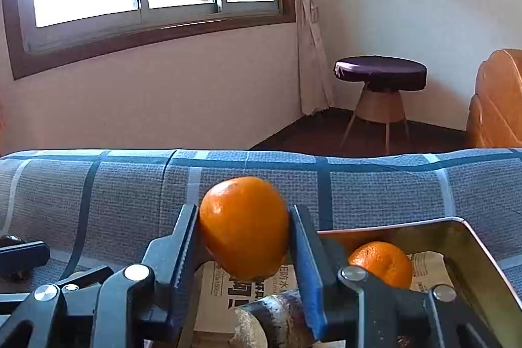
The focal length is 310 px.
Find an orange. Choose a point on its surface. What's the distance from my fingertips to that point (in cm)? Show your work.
Where the fingertips would meet: at (244, 218), depth ≈ 12.9 cm
Orange: at (242, 215), depth ≈ 10.4 cm
Forward = object depth - fingertip depth = 10.4 - 12.9 = -2.5 cm
Right of the fingertips ≈ -0.1 cm
Down from the fingertips ≈ -0.8 cm
Total distance = √(forward² + right² + down²) = √((-2.5)² + (-0.1)² + (-0.8)²) = 2.6 cm
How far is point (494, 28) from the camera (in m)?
1.549
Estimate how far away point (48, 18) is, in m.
0.967
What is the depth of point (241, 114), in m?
1.849
